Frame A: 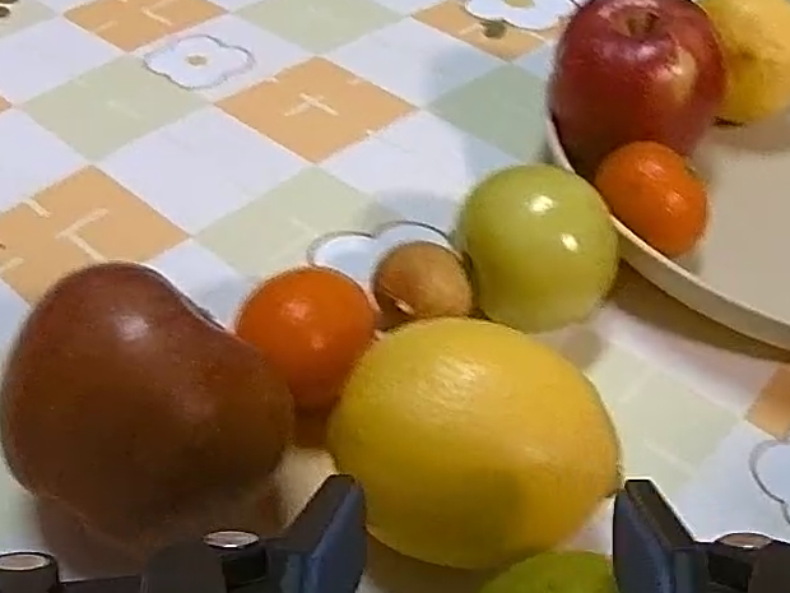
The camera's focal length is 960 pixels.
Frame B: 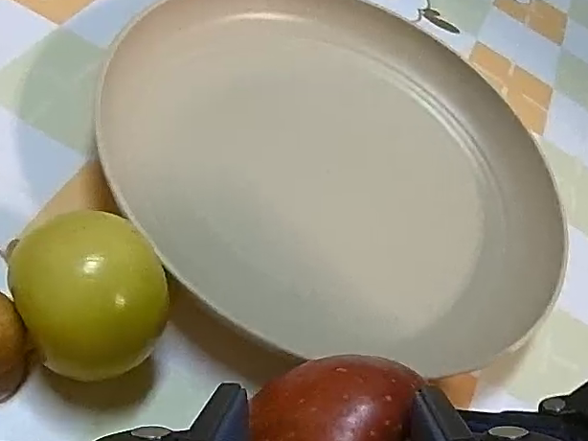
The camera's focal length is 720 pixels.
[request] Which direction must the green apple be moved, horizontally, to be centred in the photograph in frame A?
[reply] left
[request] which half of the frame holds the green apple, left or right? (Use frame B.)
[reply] left
